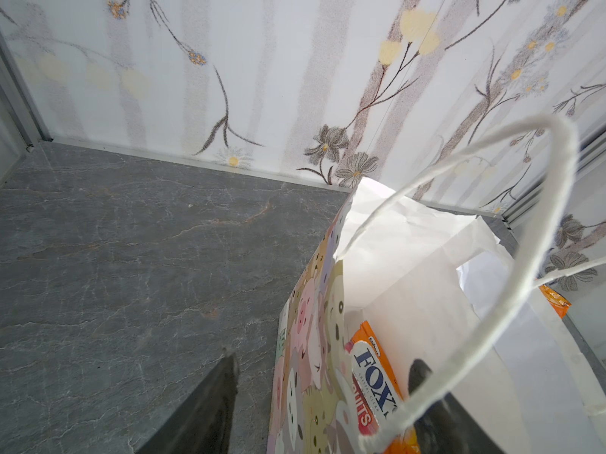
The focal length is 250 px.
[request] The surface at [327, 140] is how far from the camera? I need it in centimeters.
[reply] Depth: 54.4 centimeters.
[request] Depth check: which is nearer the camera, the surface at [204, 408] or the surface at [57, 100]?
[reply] The surface at [204, 408] is the nearer one.
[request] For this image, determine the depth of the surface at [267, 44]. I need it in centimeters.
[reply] About 40.5 centimeters.
